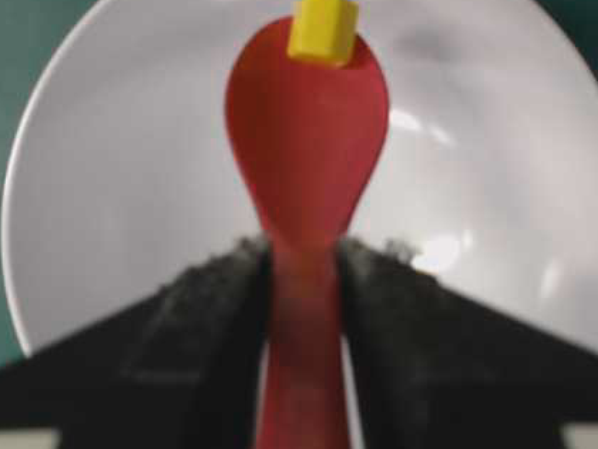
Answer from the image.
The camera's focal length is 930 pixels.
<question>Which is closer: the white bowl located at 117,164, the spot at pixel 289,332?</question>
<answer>The spot at pixel 289,332 is nearer the lens.</answer>
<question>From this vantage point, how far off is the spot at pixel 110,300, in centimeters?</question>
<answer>The spot at pixel 110,300 sits about 25.6 cm away.</answer>
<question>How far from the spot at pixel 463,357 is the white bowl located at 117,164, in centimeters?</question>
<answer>I get 17.9 cm.</answer>
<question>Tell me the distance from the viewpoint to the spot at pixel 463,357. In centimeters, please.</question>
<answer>Maybe 9.4 cm.</answer>
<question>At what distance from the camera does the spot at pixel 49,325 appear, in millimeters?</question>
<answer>I'd say 237 mm.</answer>
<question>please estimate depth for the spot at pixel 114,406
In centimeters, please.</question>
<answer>8.3 cm or so.</answer>
